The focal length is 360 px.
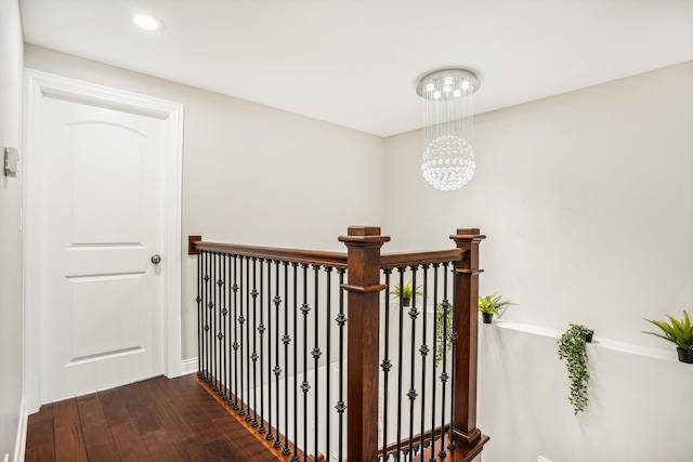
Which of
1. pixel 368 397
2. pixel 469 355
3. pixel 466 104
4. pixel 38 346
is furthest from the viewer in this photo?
pixel 466 104

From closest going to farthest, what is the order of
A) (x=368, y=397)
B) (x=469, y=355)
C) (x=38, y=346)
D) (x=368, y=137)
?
1. (x=368, y=397)
2. (x=469, y=355)
3. (x=38, y=346)
4. (x=368, y=137)

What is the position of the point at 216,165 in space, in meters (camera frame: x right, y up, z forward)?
(-1.04, 0.53, 2.83)

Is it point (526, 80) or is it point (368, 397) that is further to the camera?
point (526, 80)

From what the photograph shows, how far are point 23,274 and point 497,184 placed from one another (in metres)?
3.51

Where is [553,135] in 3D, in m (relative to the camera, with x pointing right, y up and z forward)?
(1.69, 0.77, 2.89)

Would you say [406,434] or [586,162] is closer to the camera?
[586,162]

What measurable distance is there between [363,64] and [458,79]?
2.25 ft

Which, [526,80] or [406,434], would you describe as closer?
[526,80]

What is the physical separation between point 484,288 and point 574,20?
7.24 feet

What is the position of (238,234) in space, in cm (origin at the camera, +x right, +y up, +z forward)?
(-90, -3, 298)

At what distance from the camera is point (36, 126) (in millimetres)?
2105

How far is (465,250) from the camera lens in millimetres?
1842

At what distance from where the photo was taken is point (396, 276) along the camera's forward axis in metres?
4.09

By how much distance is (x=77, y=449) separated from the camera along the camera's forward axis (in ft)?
5.73

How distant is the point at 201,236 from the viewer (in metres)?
2.77

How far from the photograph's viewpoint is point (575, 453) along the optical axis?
2613mm

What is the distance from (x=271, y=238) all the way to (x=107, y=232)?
1226 millimetres

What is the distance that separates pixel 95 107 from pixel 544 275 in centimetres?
356

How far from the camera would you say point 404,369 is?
372 centimetres

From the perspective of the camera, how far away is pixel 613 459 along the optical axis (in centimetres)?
247

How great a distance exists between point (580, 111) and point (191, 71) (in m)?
2.90

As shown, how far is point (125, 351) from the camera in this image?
249 centimetres
